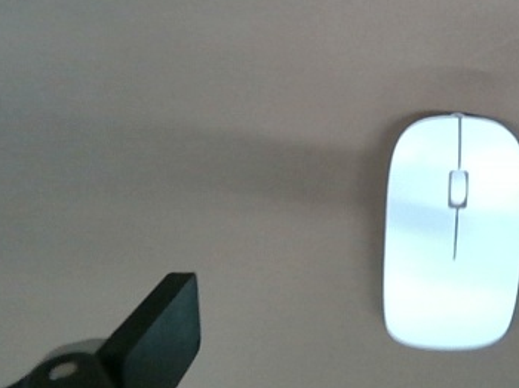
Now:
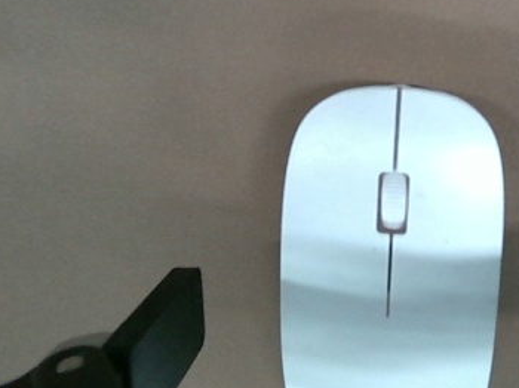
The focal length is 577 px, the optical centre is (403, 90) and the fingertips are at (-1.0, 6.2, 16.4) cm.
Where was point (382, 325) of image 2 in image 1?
[450, 264]
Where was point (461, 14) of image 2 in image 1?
[496, 66]
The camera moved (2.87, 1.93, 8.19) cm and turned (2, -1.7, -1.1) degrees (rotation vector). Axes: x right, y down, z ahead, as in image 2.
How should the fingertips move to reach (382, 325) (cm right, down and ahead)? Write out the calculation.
Same point in image 1: (450, 264)
Lens distortion: small
With the camera's turn undone = (450, 264) rotated by (-2, 1.7, 1.1) degrees = (464, 288)
Disparity in x = 464 - 382 = 82 px
Pixels from centre = 464 - 403 = 61 px
Depth = (focal length × move right - pixels from centre × move ahead) / disparity = (577 × 2.87 - 61 × 8.19) / 82 = (1655.99 - 499.59) / 82 = 1156.4 / 82 = 14.1 cm
Right of the camera = (x - centre x) × depth / focal length = (382 - 403) × 14.1 / 577 = -0.5 cm
Down from the camera = (y - centre y) × depth / focal length = (325 - 90) × 14.1 / 577 = 5.7 cm
From the fingertips = (right, down, depth) - fingertips = (-0.5, 5.7, 14.1) - (-1.0, 6.2, 16.4) = (0.5, -0.5, -2.3) cm
Would the fingertips close on that exact spot? yes
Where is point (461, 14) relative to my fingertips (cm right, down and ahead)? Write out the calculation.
Same point in image 1: (496, 66)
Lens distortion: small
With the camera's turn undone = (496, 66) rotated by (-2, 1.7, 1.1) degrees = (514, 88)
Disparity in y = 88 - 14 = 74 px
Pixels from centre = 88 - 90 = -2 px
Depth = (focal length × move down - pixels from centre × move ahead) / disparity = (577 × 1.93 - (-2) × 8.19) / 74 = (1113.61 - (-16.38)) / 74 = 1129.99 / 74 = 15.3 cm
Right of the camera = (x - centre x) × depth / focal length = (461 - 403) × 15.3 / 577 = 1.5 cm
Down from the camera = (y - centre y) × depth / focal length = (14 - 90) × 15.3 / 577 = -2.0 cm
From the fingertips = (right, down, depth) - fingertips = (1.5, -2.0, 15.3) - (-1.0, 6.2, 16.4) = (2.5, -8.2, -1.1) cm
Would the fingertips close on that exact spot? no
